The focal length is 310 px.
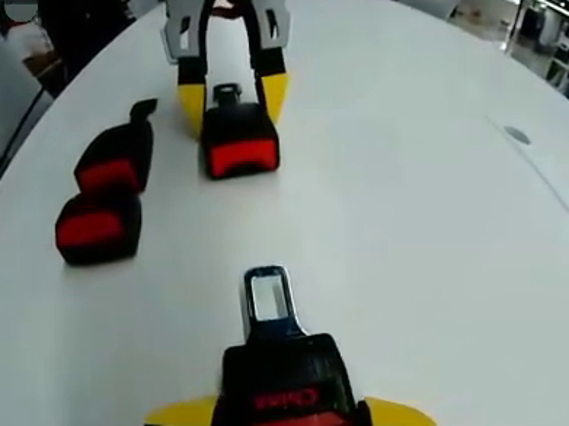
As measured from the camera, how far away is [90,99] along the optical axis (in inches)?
13.35

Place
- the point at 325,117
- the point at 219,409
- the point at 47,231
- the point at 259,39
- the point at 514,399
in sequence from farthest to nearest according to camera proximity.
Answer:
the point at 325,117
the point at 259,39
the point at 47,231
the point at 514,399
the point at 219,409

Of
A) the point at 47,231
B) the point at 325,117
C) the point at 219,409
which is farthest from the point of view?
the point at 325,117

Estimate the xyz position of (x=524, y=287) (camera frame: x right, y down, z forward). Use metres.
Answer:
(0.168, 0.045, 0.163)

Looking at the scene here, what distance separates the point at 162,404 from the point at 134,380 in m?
0.02

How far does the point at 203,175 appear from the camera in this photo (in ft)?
0.73

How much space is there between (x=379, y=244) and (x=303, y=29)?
525 millimetres

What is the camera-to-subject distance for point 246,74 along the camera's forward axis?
357 millimetres

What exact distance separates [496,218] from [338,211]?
135 millimetres

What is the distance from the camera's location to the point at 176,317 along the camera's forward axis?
0.482 feet

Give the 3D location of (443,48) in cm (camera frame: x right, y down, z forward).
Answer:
(35.4, -38.5, 56.4)

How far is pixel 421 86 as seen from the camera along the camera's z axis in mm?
368

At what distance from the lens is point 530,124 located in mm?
356

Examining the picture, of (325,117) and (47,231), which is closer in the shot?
(47,231)

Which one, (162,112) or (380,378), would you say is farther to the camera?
(162,112)

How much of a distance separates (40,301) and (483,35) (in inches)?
208.48

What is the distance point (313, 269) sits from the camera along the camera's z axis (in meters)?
0.17

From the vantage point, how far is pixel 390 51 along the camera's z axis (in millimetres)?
471

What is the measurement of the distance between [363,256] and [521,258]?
5.18 inches

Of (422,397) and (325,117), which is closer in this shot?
(422,397)

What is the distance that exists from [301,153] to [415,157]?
0.10 m

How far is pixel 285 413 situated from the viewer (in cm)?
9.1

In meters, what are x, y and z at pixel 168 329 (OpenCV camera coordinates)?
(-0.060, 0.058, 0.142)
